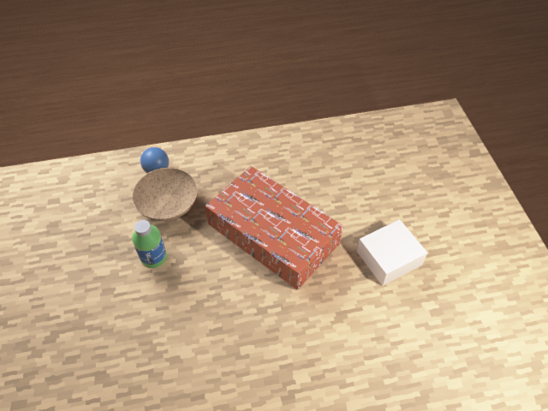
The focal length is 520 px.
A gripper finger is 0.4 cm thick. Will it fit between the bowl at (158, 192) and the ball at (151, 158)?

Yes

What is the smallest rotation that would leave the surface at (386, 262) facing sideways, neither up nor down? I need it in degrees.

90

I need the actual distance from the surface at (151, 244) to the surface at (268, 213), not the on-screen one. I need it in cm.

24.4

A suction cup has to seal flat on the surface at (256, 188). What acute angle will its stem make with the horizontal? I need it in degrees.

90

